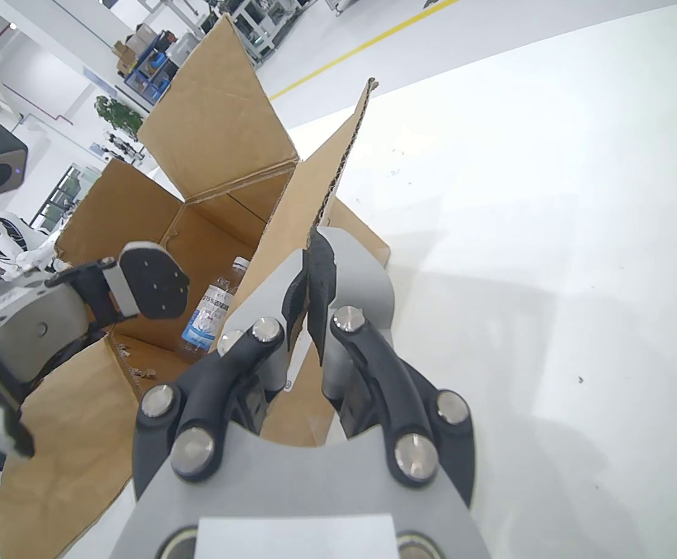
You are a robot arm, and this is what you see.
line length point (279, 153) to point (459, 231) (cm): 20
distance from camera to point (279, 153) (cm): 25
point (199, 118) distance to camera (cm): 28
point (428, 252) to point (49, 311) depth separation (cm): 16
point (179, 456) or point (459, 231) nearer camera: point (179, 456)
point (102, 263) z distance from camera (cm): 18
